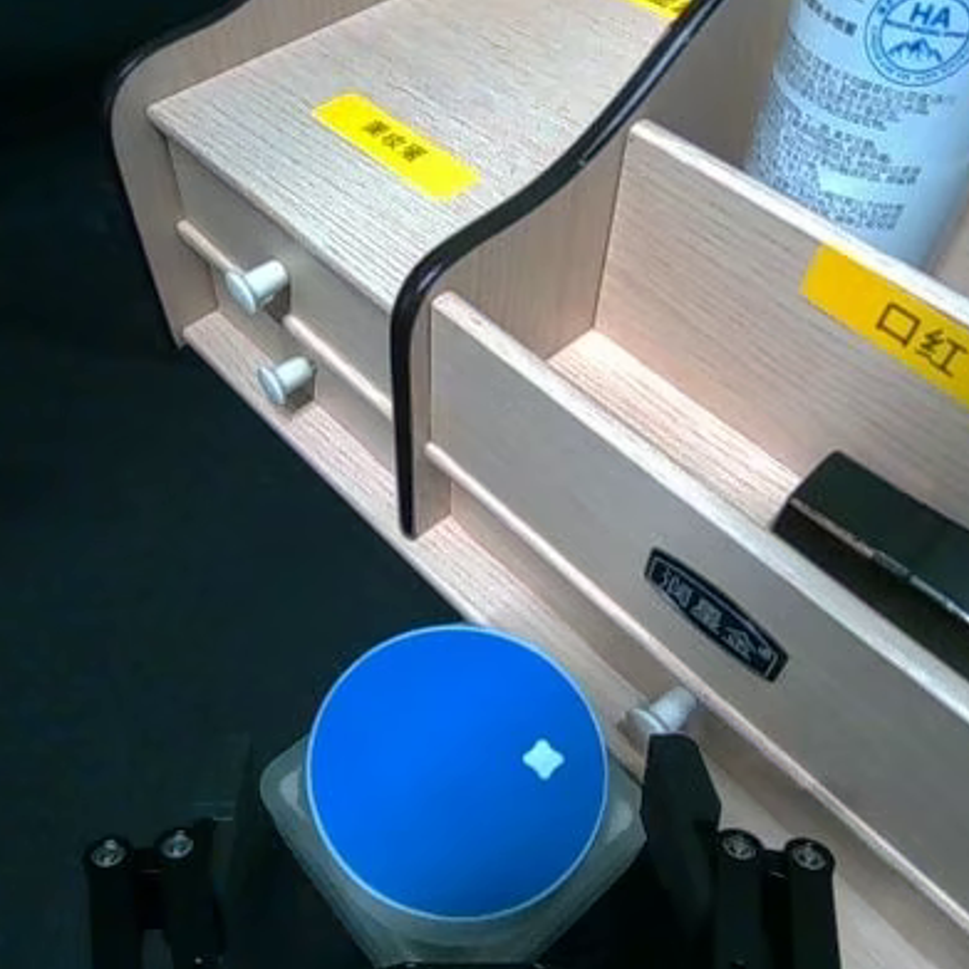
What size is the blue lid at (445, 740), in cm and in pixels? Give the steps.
Actual size ≈ 5.2 cm
Edge pixels: (409, 633), (503, 913)
Apparent size = sqrt((503 - 409)^2 + (913 - 633)^2) = 295 px
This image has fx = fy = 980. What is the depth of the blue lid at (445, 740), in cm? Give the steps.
Distance = focal length * actual size / apparent size = 980 * 5.2 / 295 = 17.3 cm
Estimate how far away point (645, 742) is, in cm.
21.3
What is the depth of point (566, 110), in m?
0.25
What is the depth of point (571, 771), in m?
0.17
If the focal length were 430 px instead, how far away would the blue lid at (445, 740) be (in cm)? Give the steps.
Distance = focal length * actual size / apparent size = 430 * 5.2 / 295 = 7.6 cm
